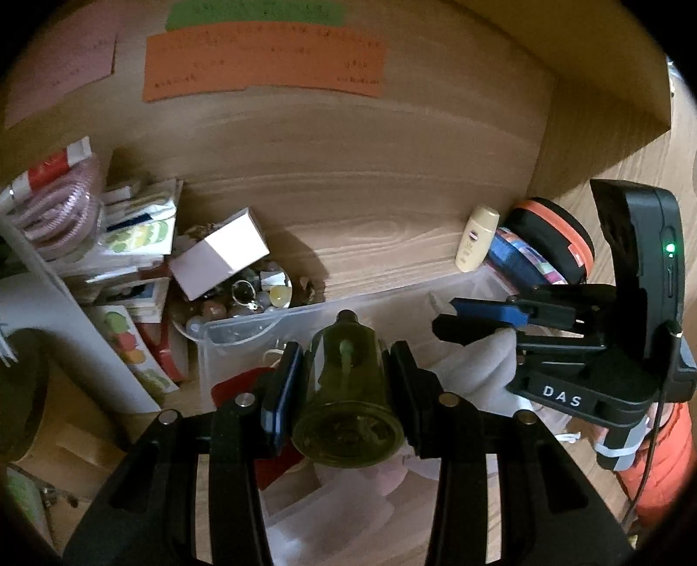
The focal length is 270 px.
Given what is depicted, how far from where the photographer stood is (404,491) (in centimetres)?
14.7

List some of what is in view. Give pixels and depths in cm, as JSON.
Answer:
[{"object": "red card", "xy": [235, 385], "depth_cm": 13.0}, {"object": "dark green bottle", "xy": [346, 392], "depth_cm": 7.7}]

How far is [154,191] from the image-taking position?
0.15 m

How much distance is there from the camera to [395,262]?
35.1 centimetres

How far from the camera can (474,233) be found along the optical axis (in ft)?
1.09

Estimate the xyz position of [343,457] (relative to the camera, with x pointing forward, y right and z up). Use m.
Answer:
(0.081, -0.001, -0.063)

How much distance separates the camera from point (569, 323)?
0.434 ft

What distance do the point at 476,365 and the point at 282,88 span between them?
235mm

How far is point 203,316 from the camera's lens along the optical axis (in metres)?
0.18

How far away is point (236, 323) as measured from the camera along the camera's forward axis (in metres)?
0.16

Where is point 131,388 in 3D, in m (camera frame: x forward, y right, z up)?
(0.138, -0.160, -0.079)

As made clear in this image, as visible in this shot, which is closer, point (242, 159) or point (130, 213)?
point (130, 213)

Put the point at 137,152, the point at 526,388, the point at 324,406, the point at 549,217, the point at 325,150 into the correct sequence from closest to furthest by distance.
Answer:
the point at 324,406 → the point at 526,388 → the point at 137,152 → the point at 325,150 → the point at 549,217

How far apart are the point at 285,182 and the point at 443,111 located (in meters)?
0.19

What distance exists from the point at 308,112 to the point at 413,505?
0.32 meters

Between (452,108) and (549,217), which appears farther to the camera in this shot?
(549,217)

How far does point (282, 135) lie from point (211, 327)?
0.539 feet

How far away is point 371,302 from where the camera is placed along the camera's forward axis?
7.72 inches
